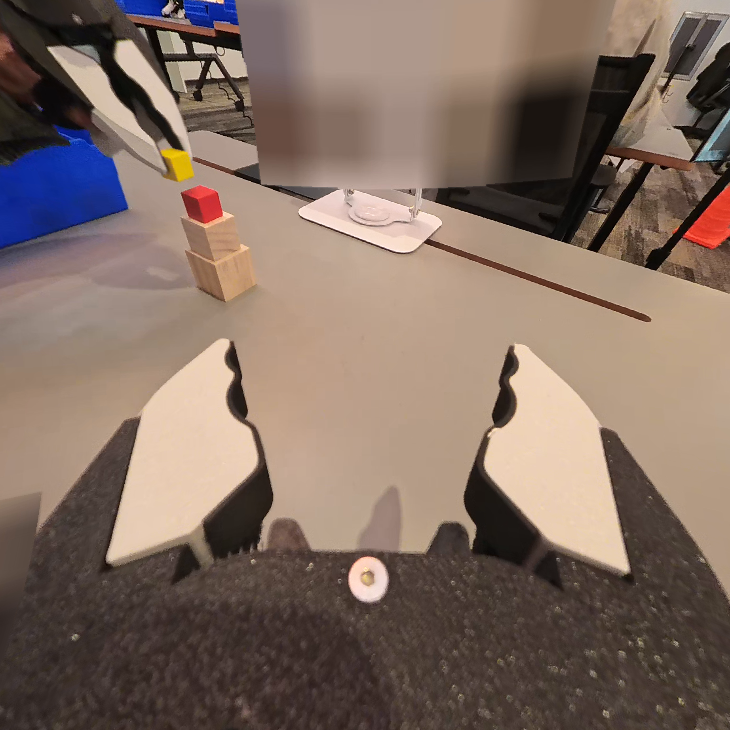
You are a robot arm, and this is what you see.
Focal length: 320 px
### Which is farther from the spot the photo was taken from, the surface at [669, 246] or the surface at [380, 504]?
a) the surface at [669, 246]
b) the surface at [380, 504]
a) the surface at [669, 246]

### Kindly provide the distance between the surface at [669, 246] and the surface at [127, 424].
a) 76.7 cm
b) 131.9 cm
b) 131.9 cm

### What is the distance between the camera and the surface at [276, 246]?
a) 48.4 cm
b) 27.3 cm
a) 48.4 cm

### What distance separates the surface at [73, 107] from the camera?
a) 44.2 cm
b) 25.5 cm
b) 25.5 cm

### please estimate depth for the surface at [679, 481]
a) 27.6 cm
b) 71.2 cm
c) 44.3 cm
a) 27.6 cm

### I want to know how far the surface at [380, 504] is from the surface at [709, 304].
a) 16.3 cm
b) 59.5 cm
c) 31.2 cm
b) 59.5 cm

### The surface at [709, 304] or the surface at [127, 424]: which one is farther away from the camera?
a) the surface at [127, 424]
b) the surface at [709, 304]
b) the surface at [709, 304]

